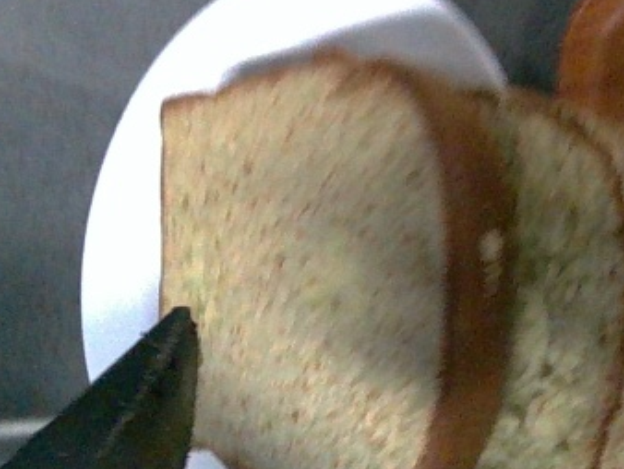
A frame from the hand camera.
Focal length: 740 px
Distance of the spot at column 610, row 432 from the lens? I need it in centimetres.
Its depth is about 14.4 cm.
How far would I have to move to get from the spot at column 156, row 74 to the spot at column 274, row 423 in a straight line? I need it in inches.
About 6.5 in.
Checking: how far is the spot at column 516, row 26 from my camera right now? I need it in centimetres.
23.8 cm, roughly.
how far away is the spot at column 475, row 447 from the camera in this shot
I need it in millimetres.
Close to 157 mm.
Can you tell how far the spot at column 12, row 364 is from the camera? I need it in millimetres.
About 401 mm from the camera.
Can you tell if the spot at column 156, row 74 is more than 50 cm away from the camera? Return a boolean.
false
